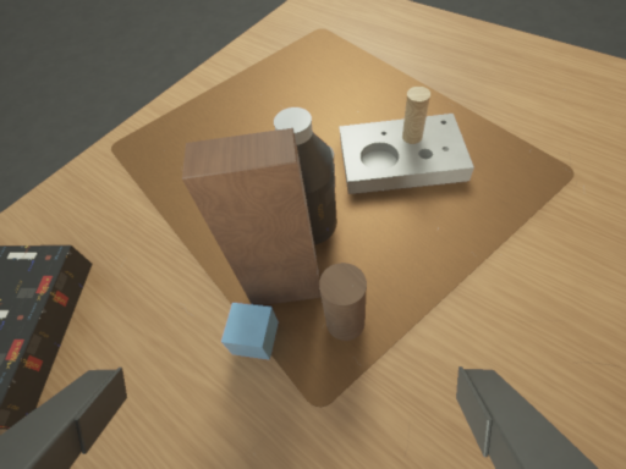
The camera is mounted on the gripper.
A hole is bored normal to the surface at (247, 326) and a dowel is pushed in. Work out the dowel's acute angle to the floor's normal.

about 0°

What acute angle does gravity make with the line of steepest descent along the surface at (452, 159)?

about 90°

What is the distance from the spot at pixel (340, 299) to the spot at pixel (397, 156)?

about 22cm

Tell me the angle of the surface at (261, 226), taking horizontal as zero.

about 90°

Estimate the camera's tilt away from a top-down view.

about 34°

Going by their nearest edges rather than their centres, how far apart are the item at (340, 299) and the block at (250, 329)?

about 5cm

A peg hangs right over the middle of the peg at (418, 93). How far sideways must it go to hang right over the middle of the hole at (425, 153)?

about 3cm

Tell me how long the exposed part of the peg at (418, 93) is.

about 6cm

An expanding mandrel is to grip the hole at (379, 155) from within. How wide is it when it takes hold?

about 4cm

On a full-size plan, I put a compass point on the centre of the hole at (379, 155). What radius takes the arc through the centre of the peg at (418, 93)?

about 5cm

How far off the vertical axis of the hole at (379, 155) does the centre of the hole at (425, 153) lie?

about 5cm

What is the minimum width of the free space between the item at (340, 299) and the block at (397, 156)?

about 13cm

